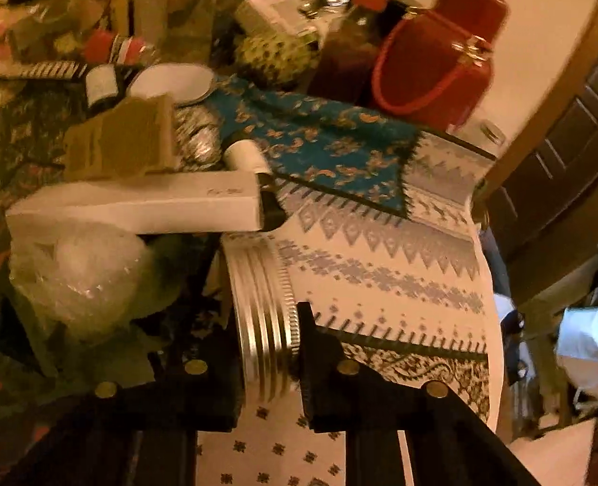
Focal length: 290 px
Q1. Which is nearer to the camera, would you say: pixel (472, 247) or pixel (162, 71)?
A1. Pixel (162, 71).

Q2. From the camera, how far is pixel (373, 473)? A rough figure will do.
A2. 0.04 metres.

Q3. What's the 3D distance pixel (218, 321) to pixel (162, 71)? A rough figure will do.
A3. 0.21 metres.

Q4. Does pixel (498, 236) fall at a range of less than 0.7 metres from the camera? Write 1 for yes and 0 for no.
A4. 0

